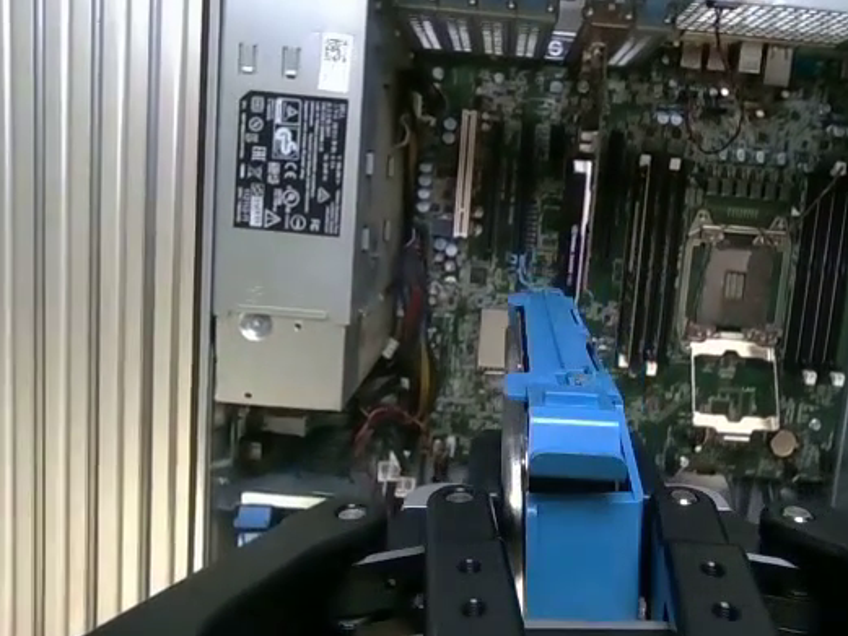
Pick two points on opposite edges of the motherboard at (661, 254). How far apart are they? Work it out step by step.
Physical size ≈ 30.6 cm
Endpoints: (421, 235), (847, 269)
Size in pixels = √((847 − 421)² + (269 − 235)²) = 427 px
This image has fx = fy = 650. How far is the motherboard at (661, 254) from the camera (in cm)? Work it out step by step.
Distance from the camera = focal length × physical size ÷ size in pixels = 650 × 30.6 ÷ 427 = 46.6 cm
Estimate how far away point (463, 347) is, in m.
0.46
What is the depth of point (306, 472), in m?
0.36
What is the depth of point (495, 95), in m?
0.44
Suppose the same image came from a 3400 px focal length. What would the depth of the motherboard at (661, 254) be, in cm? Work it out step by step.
Distance from the camera = focal length × physical size ÷ size in pixels = 3400 × 30.6 ÷ 427 = 243.7 cm
